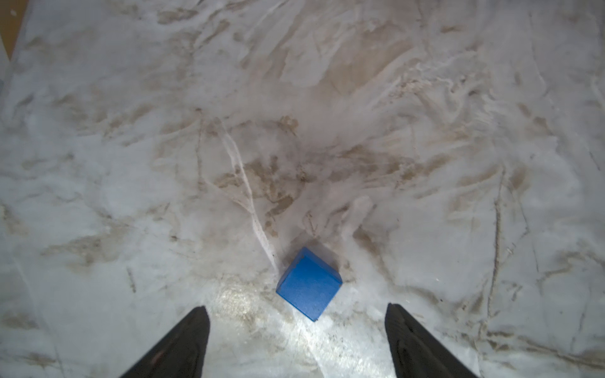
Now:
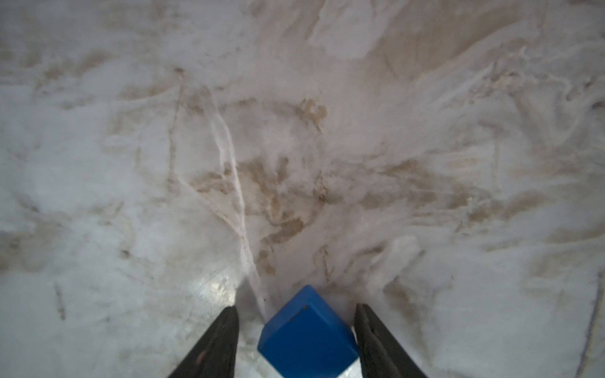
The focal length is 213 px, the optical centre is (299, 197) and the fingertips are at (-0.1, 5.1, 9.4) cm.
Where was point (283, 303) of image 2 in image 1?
[286, 255]
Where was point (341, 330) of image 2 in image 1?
[328, 268]
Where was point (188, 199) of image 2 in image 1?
[213, 194]
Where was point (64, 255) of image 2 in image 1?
[131, 246]
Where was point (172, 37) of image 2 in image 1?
[192, 89]
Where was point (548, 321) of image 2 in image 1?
[467, 240]
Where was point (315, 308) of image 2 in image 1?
[308, 255]
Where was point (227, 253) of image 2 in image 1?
[244, 226]
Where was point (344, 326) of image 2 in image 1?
[330, 265]
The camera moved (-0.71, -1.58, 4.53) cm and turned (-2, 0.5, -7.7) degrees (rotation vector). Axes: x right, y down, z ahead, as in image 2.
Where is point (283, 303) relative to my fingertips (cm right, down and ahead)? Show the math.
Match in image 1: (286, 255)
Lens distortion: small
Without the rotation = (286, 255) rotated by (2, -0.5, 7.7) degrees = (277, 245)
Parallax in y = 245 - 303 = -58 px
Pixels from centre = 245 - 197 = 48 px
Depth = (focal length * move down - pixels from centre * move ahead) / parallax = (213 * (-1.58) - 48 * 4.53) / (-58) = (-336.54 - 217.44) / (-58) = -553.98 / (-58) = 9.6 cm
Right of the camera ≈ -0.7 cm
Down from the camera ≈ 4.4 cm
From the fingertips = (right, down, depth) - fingertips = (-0.7, 4.4, 9.6) - (-0.1, 5.1, 9.4) = (-0.6, -0.7, 0.2) cm
Would the fingertips close on that exact spot? yes
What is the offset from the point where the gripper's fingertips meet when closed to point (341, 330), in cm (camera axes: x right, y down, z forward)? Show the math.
Match in image 1: (328, 268)
Lens distortion: small
Without the rotation = (328, 268) rotated by (2, -0.5, 7.7) degrees = (317, 263)
Parallax in y = 263 - 330 = -67 px
Pixels from centre = 263 - 197 = 66 px
Depth = (focal length * move down - pixels from centre * move ahead) / parallax = (213 * (-1.58) - 66 * 4.53) / (-67) = (-336.54 - 298.98) / (-67) = -635.52 / (-67) = 9.5 cm
Right of the camera ≈ 1.9 cm
Down from the camera ≈ 5.5 cm
From the fingertips = (right, down, depth) - fingertips = (1.9, 5.5, 9.5) - (-0.1, 5.1, 9.4) = (2.0, 0.4, 0.1) cm
Would the fingertips close on that exact spot? yes
